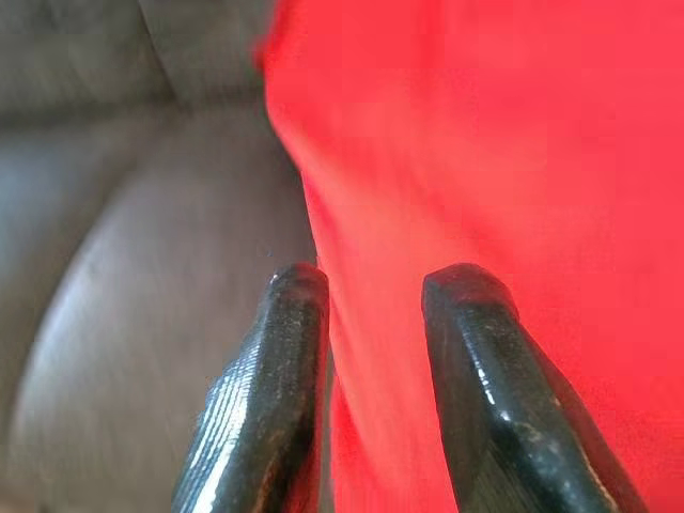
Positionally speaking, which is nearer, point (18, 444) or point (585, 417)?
point (585, 417)

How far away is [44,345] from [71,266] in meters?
0.102

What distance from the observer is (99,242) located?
533 mm

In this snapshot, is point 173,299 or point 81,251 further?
point 81,251

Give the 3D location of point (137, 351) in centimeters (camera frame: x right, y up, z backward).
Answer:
(-19.6, -8.9, -40.6)

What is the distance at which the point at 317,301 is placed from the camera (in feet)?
0.254

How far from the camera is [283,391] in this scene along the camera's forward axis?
58mm

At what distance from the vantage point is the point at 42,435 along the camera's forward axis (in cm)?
41.1

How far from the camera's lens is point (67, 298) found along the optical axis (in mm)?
492

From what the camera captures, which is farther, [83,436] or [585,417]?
[83,436]

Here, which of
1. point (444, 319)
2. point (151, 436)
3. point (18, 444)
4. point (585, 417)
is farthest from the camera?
point (18, 444)

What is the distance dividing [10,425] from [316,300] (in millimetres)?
516

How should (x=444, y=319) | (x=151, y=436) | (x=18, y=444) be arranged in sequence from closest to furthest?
(x=444, y=319) → (x=151, y=436) → (x=18, y=444)

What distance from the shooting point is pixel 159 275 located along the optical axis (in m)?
0.451

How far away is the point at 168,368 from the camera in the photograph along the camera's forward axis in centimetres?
38.6

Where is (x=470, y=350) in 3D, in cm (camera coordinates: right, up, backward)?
(1.9, -1.4, -6.6)

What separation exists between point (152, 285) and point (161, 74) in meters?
0.387

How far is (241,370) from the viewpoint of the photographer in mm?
63

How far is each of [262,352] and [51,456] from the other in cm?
46.0

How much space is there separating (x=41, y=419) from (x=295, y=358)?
48.0 centimetres

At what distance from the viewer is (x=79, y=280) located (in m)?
0.502

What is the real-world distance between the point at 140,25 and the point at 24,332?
17.58 inches

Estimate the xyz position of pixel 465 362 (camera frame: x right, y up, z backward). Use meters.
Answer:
(0.019, -0.017, -0.067)
